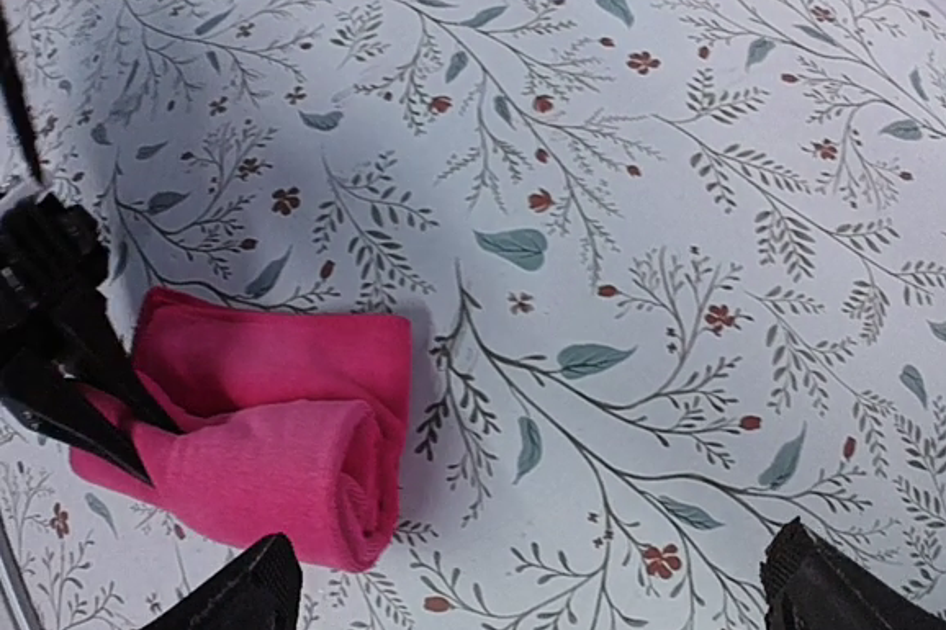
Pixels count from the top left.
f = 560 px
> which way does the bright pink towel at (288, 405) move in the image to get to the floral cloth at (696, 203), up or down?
Up
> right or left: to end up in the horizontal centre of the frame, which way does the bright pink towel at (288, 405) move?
Right
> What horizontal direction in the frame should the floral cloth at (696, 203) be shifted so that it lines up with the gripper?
Left
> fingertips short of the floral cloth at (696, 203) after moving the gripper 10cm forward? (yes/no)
Yes
